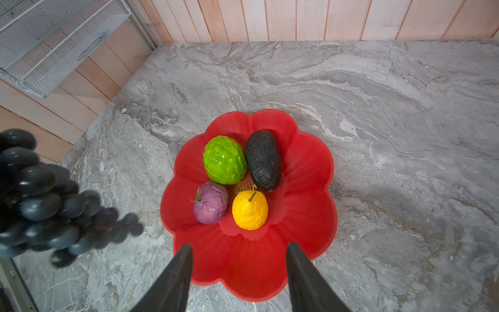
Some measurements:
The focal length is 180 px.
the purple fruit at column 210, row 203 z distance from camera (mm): 249
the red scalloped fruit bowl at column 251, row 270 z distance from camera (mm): 214
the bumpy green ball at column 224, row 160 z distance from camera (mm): 253
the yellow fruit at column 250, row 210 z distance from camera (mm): 222
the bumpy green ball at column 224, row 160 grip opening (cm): 6
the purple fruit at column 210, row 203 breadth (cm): 5
